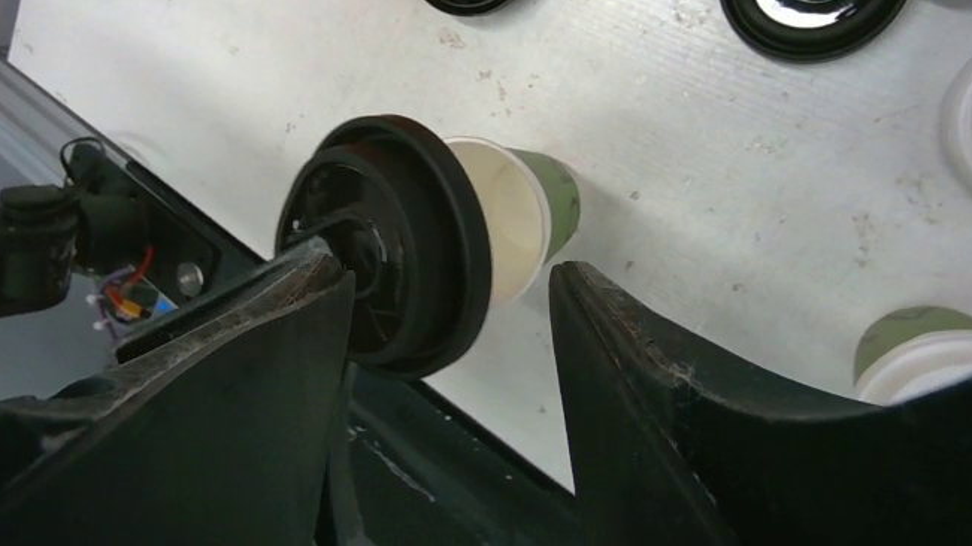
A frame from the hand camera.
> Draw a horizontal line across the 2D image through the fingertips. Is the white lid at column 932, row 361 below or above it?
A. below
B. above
A. below
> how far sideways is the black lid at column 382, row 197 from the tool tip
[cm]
1.9 cm left.
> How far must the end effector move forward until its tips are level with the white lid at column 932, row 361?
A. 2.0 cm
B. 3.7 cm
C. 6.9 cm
A. 2.0 cm
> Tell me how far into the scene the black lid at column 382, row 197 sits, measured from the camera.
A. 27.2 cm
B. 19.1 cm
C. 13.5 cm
B. 19.1 cm
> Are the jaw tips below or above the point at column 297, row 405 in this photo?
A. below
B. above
B. above
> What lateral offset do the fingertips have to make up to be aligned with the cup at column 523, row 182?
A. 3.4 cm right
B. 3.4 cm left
A. 3.4 cm right
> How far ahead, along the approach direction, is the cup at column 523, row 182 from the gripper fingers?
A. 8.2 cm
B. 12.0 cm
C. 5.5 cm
B. 12.0 cm
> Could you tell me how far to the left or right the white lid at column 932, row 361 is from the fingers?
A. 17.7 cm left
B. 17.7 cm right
B. 17.7 cm right
